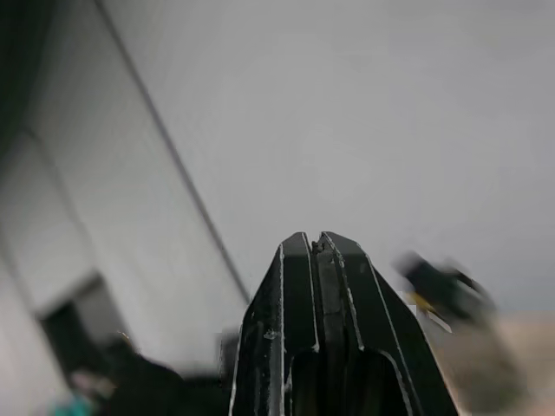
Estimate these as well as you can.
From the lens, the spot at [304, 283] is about 7.1 cm away.
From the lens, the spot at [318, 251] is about 8.3 cm away.
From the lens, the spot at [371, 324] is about 6.1 cm away.
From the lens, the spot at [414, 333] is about 6.3 cm away.
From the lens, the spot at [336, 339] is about 6.3 cm away.
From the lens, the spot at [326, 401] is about 6.0 cm away.
